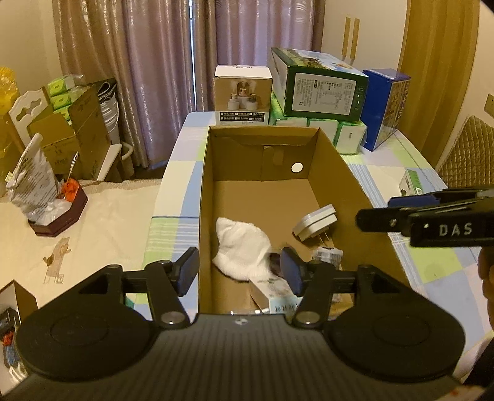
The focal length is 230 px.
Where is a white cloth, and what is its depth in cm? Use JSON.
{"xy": [244, 247], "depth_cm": 31.9}
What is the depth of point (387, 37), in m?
0.596
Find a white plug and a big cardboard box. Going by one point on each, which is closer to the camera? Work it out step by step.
White plug: pixel (315, 224), depth ≈ 33.6 cm
Big cardboard box: pixel (272, 197), depth ≈ 45.4 cm
Depths: 33.6 < 45.4
Closer to the camera: white plug
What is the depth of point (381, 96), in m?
0.488
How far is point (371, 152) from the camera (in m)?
0.594
